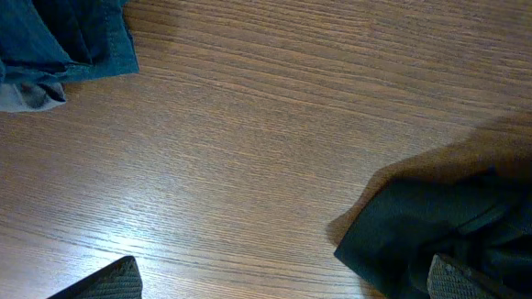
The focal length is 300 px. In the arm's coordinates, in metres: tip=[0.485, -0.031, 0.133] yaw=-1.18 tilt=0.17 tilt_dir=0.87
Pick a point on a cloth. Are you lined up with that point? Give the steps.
Cloth: pixel (499, 221)
Going straight down, the gripper lands at: (300, 155)
Offset right in the image ≈ 0.135 m
Offset up in the image ≈ -0.033 m
Image right, in the arm's axes = (cos(yaw), sin(yaw)) = (cos(-1.18), sin(-1.18)) = (0.381, -0.925)
Image up, in the arm's axes = (-sin(yaw), cos(yaw)) = (0.925, 0.381)
Move = offset right × image right + offset up × image up = 0.135 × (0.381, -0.925) + (-0.033) × (0.925, 0.381) = (0.021, -0.137) m
New position = tip + move = (0.485, -0.031) + (0.021, -0.137) = (0.506, -0.168) m
Distance to move = √(0.021² + (-0.137)²) = 0.139 m
Lined up (within 0.02 m)? 0.139 ≥ 0.02, so no
